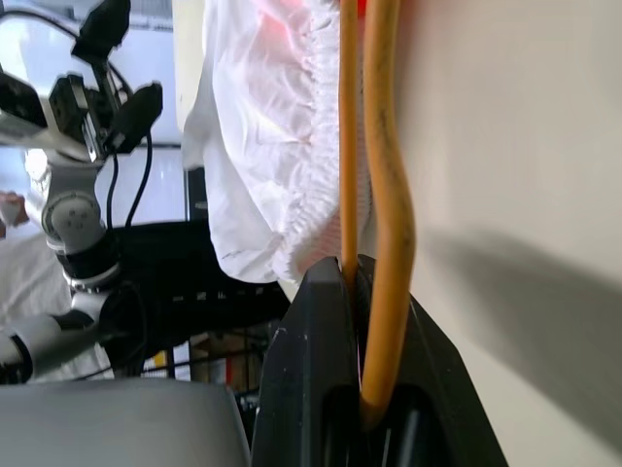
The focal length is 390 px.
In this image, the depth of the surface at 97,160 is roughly 31.1 cm.
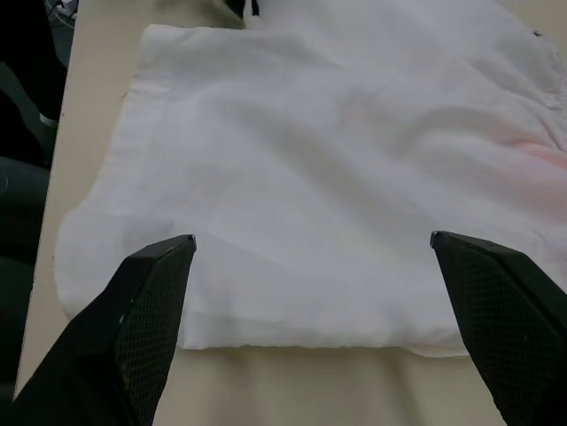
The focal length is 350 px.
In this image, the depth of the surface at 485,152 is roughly 24.6 cm.
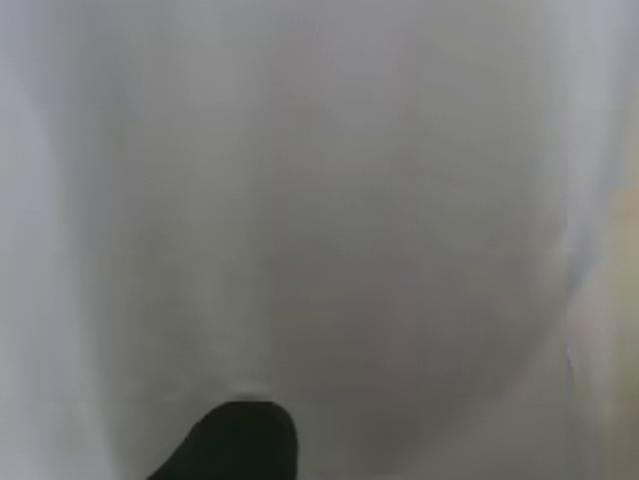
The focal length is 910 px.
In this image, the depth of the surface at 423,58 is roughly 10.4 cm.
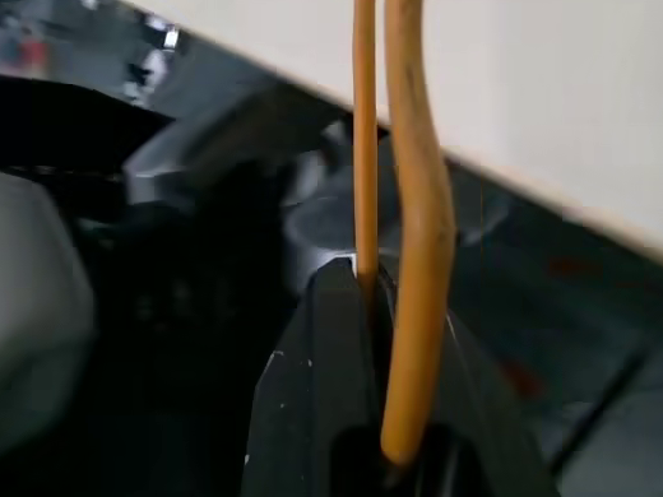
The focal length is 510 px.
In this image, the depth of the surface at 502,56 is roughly 11.9 cm.
